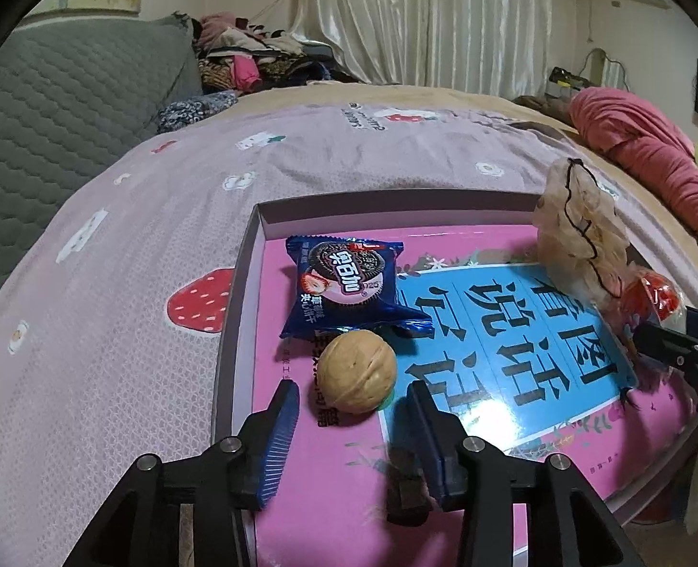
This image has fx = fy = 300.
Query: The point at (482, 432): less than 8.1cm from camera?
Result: No.
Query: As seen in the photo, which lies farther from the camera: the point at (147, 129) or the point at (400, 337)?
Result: Looks like the point at (147, 129).
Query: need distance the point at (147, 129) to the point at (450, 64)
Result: Somewhere around 226.9cm.
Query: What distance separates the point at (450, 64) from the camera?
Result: It's 183.1cm away.
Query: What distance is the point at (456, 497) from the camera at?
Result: 5.5cm or so.
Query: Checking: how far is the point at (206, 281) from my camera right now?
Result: I'd estimate 17.9cm.
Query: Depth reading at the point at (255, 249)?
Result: Looks like 17.6cm.
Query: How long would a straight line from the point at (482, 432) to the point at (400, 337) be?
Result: I'd say 6.2cm.
